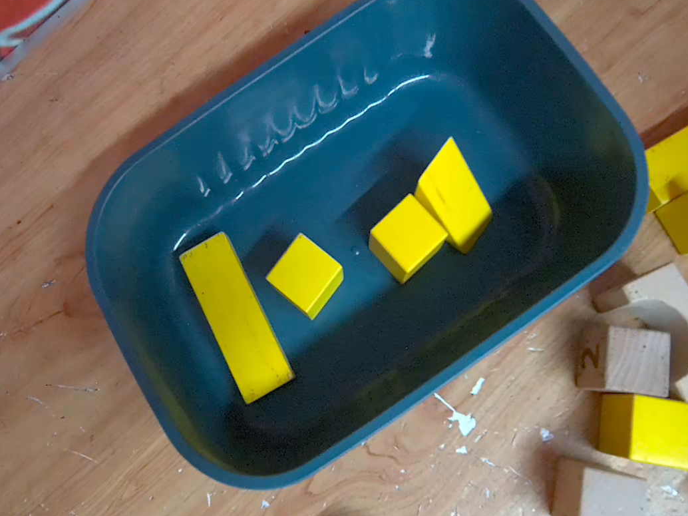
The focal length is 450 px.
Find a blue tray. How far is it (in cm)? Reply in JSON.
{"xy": [443, 57], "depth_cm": 26.5}
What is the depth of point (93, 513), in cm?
26.0
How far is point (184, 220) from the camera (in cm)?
26.4
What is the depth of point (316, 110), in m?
0.262
